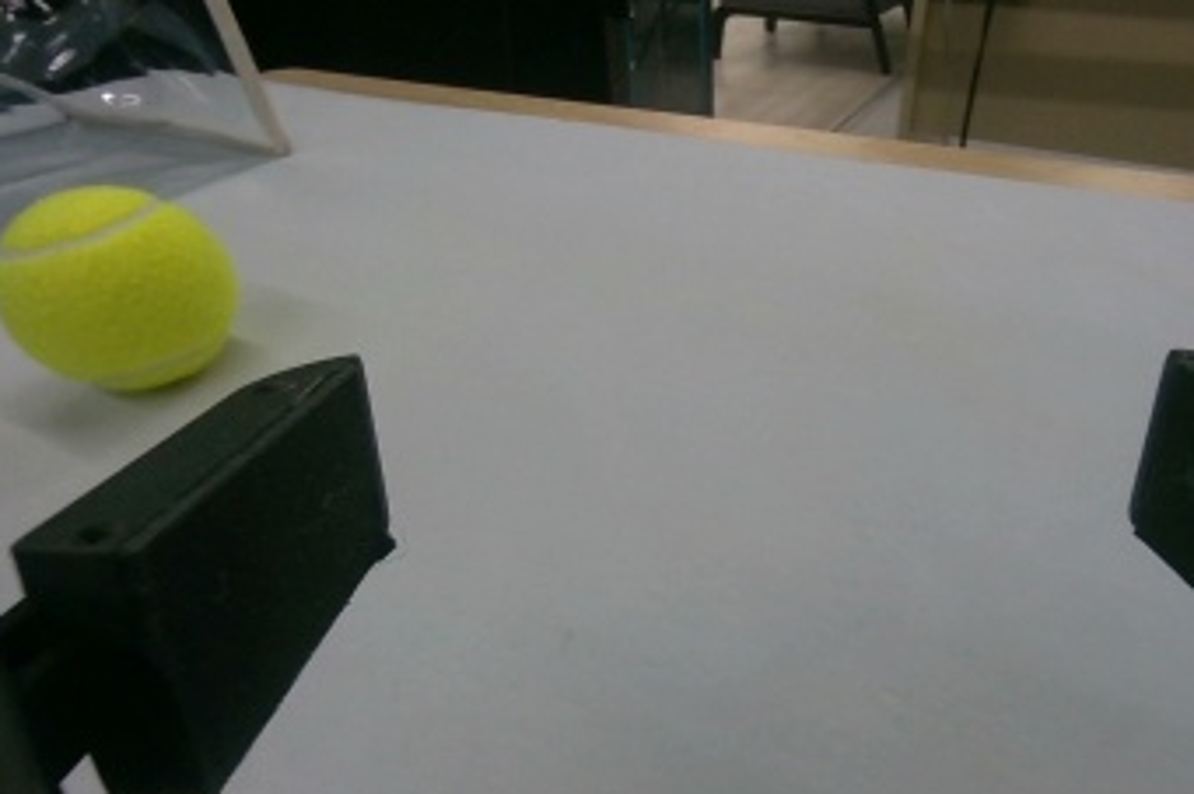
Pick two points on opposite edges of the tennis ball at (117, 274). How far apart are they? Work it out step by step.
Physical span ≈ 6.3 cm
Edges: (83, 379), (145, 193)
Apparent span = √((145 - 83)² + (379 - 193)²) = 196 px
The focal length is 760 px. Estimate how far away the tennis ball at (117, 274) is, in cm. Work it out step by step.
Distance from the camera = focal length · physical span / apparent span = 760 · 6.3 / 196 = 24.4 cm
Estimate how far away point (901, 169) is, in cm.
40.8
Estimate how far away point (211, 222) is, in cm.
38.4
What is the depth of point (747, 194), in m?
0.390
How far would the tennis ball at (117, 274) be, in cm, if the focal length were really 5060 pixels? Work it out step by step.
Distance from the camera = focal length · physical span / apparent span = 5060 · 6.3 / 196 = 162.6 cm
